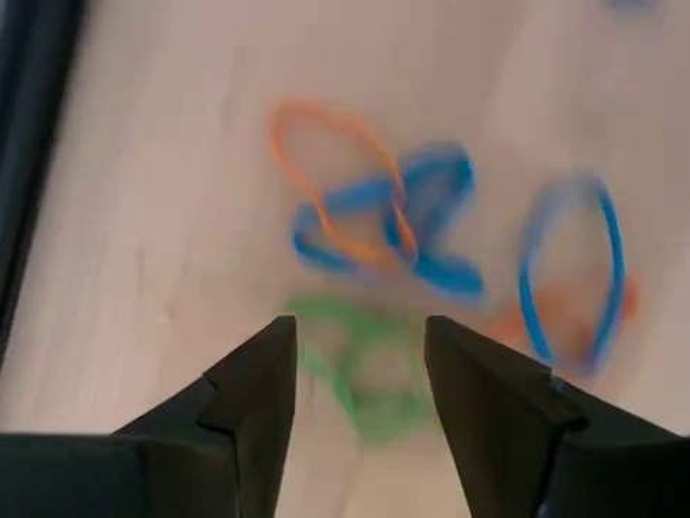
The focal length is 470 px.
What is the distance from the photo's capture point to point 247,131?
0.179 m

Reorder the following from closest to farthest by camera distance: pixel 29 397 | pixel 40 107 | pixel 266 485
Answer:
pixel 266 485 < pixel 40 107 < pixel 29 397

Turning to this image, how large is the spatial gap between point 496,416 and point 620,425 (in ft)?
0.063

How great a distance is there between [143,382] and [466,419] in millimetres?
150

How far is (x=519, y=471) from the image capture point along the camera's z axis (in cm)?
7.0

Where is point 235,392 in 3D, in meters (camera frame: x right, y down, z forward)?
(-0.016, 0.020, 0.068)

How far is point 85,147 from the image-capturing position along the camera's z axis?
17.9cm

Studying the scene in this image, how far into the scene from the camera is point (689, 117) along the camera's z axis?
181 millimetres

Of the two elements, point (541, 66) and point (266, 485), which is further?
point (541, 66)

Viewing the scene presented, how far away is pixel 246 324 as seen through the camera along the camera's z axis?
18.8 cm

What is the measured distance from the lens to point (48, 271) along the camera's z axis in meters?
0.185

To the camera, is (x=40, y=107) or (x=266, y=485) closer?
(x=266, y=485)

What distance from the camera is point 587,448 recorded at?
0.056m

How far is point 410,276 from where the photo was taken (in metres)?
0.187

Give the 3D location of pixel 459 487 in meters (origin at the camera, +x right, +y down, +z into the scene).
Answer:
(0.048, 0.097, 0.198)

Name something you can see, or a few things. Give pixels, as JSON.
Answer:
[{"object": "green band", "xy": [364, 377]}]

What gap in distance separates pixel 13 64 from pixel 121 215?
0.066 m

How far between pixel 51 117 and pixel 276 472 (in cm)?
16.7
